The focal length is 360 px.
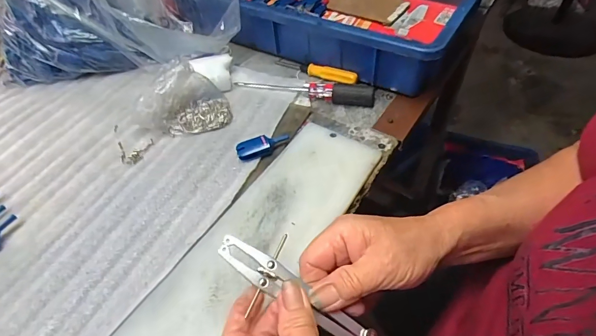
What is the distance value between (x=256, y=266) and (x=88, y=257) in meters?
0.177

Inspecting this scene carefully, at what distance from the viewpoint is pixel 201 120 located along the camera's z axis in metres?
0.420

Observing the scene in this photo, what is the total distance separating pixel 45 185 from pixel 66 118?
10.8 cm

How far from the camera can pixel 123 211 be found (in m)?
0.346

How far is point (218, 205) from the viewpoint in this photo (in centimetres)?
34.1

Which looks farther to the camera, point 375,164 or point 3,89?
point 3,89

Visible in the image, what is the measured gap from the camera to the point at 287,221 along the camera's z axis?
322 mm

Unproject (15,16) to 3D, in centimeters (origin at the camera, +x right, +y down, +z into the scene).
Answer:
(-36.6, -19.7, 46.4)

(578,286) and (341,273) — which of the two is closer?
(578,286)

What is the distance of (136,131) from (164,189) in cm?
10.2

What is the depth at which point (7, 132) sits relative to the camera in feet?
1.398

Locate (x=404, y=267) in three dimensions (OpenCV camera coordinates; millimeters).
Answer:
(67, 63, 226)

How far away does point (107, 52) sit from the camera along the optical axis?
1.562ft

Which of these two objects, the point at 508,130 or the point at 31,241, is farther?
the point at 508,130

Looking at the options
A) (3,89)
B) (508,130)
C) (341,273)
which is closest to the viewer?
(341,273)

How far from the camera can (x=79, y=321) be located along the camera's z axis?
0.277 metres

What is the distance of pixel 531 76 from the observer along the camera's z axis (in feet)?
5.196

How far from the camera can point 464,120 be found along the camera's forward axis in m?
1.480

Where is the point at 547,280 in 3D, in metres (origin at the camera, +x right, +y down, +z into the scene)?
(0.142, 0.064, 0.203)

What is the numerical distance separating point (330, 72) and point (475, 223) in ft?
0.906

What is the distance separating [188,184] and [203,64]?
179 mm

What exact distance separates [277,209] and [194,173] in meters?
0.105

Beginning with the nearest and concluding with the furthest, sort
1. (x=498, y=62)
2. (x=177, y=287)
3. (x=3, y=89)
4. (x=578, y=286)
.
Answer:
(x=578, y=286)
(x=177, y=287)
(x=3, y=89)
(x=498, y=62)
